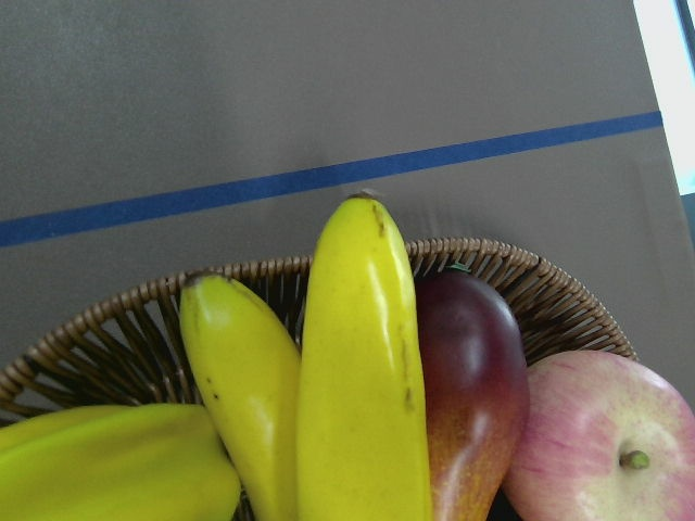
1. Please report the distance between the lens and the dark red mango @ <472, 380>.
7.0 in
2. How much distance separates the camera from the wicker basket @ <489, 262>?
8.9 in
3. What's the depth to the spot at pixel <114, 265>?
8.3 in
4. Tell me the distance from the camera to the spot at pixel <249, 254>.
9.1 in
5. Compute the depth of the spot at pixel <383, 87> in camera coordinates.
10.3 in
